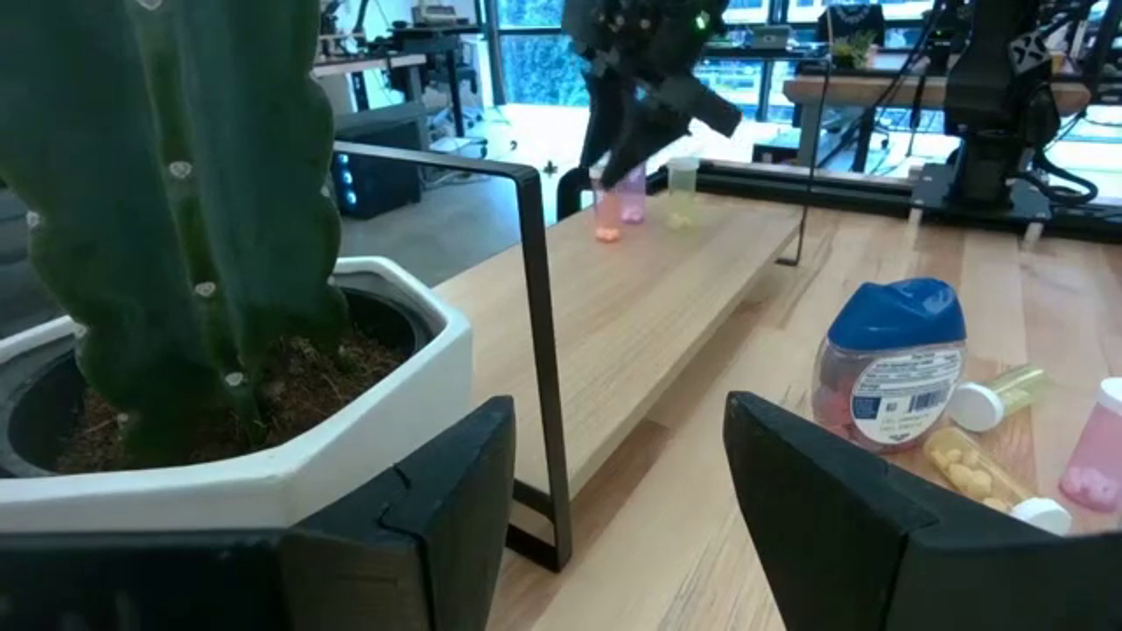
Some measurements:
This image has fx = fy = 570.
### How wide does the hand have to open to take the blue-and-white label (inches)?
About 2 inches

### Not the pixel distance, the real one: how far is the blue-and-white label at (901, 388) from the ribbed cactus at (165, 113) (inches)?
About 12 inches

### Which lies at the greater depth: the blue-and-white label or the ribbed cactus?
The blue-and-white label

### Which one is farther, camera-wise: the white cap at (1045, 514) or the white pot?
The white cap

### Let me know the depth of the pink bottle at (1093, 475). Give it in inches.
About 11 inches

